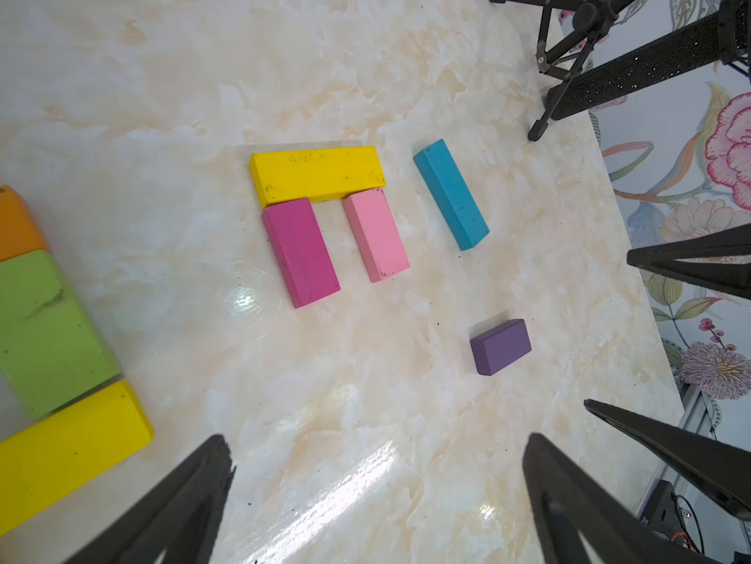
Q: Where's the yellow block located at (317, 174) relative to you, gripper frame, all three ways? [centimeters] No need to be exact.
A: 4 cm to the left, 5 cm up and 15 cm forward, gripper frame.
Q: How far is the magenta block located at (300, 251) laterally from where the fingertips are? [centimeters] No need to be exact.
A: 5 cm to the left, roughly.
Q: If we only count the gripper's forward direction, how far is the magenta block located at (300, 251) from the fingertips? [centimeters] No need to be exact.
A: Around 12 cm to go.
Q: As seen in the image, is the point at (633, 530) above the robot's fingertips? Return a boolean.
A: False.
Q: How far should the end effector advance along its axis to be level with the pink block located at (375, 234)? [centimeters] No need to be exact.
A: About 15 cm.
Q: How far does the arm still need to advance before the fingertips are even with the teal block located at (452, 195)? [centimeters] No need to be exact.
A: Approximately 21 cm.
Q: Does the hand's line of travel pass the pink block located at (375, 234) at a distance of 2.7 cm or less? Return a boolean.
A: true
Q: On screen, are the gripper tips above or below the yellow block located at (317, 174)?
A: In the frame, the gripper tips are below the yellow block located at (317, 174).
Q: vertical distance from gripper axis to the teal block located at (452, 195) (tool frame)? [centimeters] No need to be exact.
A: Offset is 2 cm up.
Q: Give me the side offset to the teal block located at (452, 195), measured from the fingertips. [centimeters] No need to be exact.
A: About 6 cm to the right.
